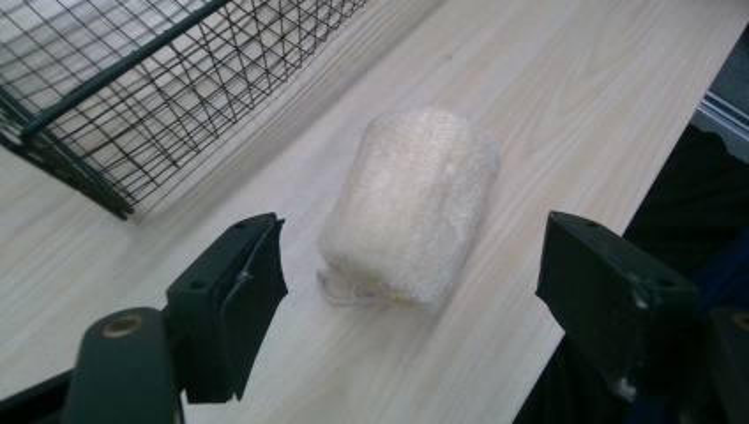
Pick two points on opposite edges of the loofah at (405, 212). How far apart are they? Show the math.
Actual span ≈ 5.8 cm
Edge pixels: (343, 188), (471, 239)
Span in pixels = √((471 − 343)² + (239 − 188)²) = 138 px
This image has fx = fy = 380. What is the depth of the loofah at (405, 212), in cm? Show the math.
Depth = focal length × actual span ÷ span in pixels = 380 × 5.8 ÷ 138 = 16.0 cm
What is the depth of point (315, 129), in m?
0.223
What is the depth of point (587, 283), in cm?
8.1
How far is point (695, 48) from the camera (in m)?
0.281
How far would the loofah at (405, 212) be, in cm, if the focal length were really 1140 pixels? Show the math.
Depth = focal length × actual span ÷ span in pixels = 1140 × 5.8 ÷ 138 = 47.9 cm
